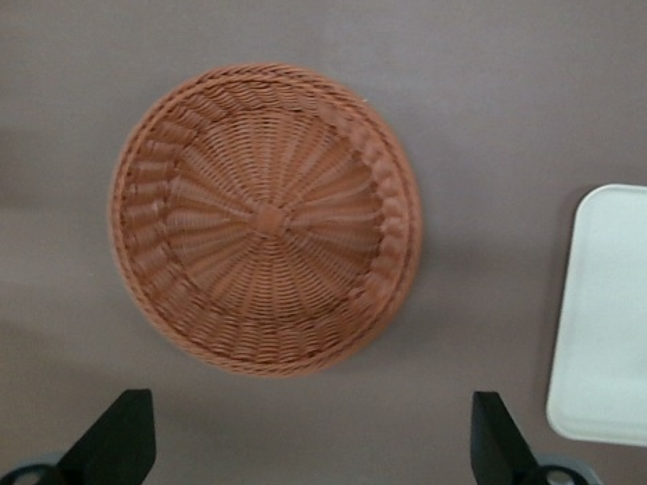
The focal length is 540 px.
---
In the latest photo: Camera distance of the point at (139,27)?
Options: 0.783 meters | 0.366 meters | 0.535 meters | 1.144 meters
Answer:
0.535 meters
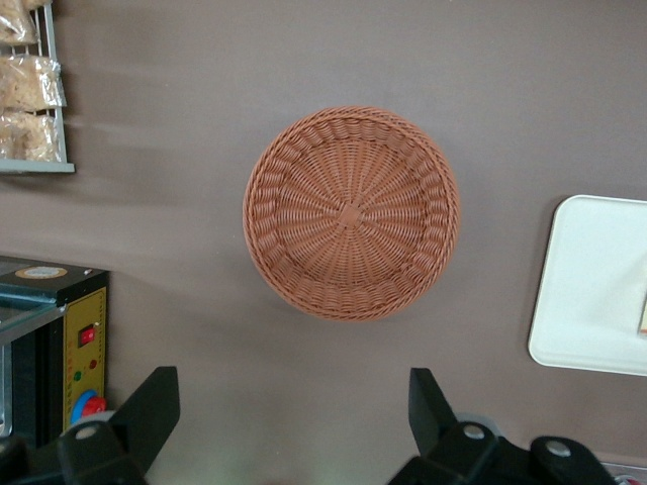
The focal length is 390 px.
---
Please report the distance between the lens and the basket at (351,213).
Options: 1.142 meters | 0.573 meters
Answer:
0.573 meters
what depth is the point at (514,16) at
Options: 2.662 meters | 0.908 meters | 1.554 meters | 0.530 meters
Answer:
0.530 meters
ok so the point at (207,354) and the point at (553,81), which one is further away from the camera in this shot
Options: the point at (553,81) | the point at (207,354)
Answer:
the point at (207,354)
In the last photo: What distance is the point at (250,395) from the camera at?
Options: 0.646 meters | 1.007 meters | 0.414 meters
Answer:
0.646 meters
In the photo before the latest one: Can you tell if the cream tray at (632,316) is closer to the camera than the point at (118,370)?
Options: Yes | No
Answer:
Yes
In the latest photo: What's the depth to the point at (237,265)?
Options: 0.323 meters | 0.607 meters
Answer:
0.607 meters
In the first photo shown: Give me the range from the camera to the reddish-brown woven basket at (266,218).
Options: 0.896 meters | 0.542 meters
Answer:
0.542 meters
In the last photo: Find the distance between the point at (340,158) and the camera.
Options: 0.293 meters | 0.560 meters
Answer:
0.560 meters
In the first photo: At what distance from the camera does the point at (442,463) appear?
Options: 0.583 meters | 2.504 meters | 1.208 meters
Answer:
0.583 meters
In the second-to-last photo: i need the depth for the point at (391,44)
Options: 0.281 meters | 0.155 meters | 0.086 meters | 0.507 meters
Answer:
0.507 meters
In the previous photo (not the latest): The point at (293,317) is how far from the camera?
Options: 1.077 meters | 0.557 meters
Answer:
0.557 meters
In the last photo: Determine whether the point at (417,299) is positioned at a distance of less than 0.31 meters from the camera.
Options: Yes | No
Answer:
No
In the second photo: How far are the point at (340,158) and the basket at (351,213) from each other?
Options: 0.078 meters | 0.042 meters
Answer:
0.078 meters
